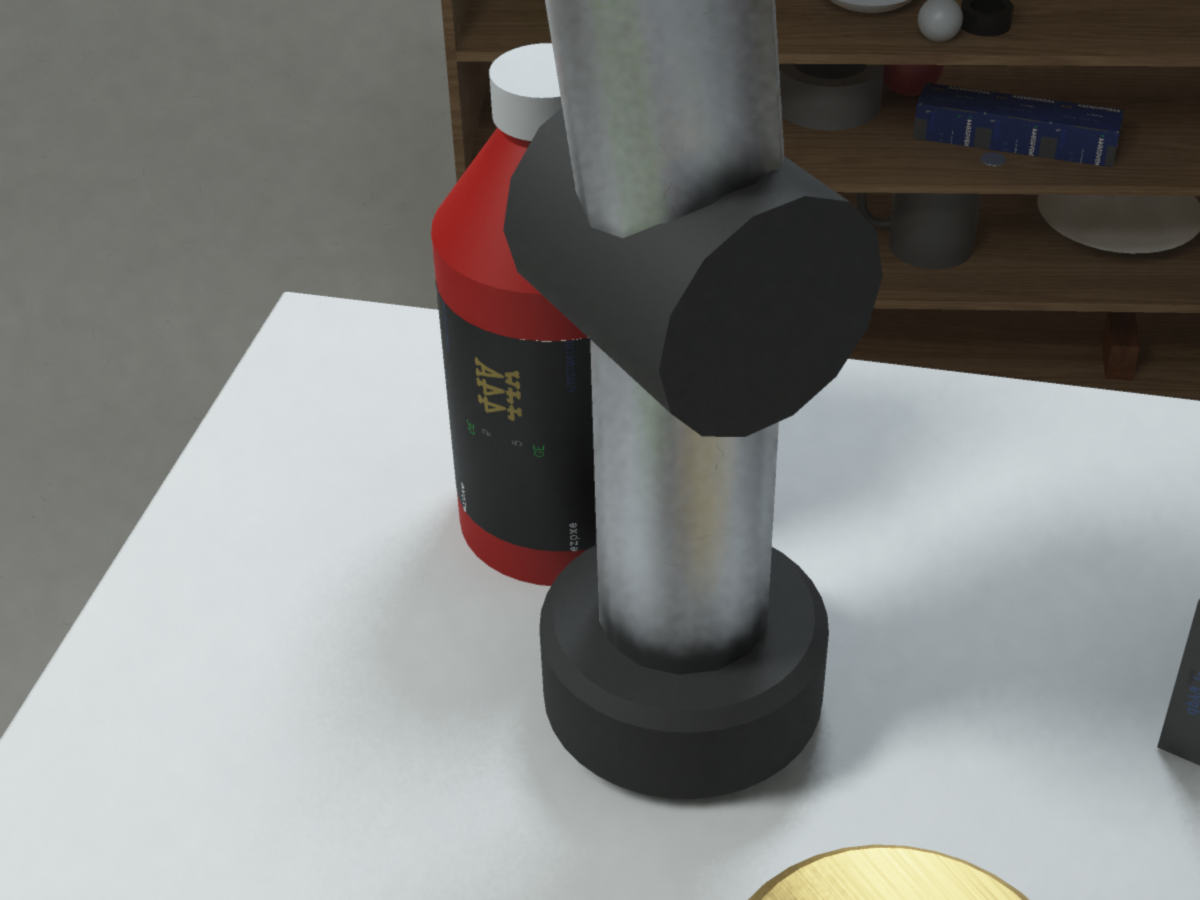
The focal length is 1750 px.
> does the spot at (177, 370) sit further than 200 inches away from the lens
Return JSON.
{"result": false}
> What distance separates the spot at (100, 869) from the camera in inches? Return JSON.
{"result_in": 18.2}
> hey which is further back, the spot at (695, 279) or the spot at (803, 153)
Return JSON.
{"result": "spot at (803, 153)"}
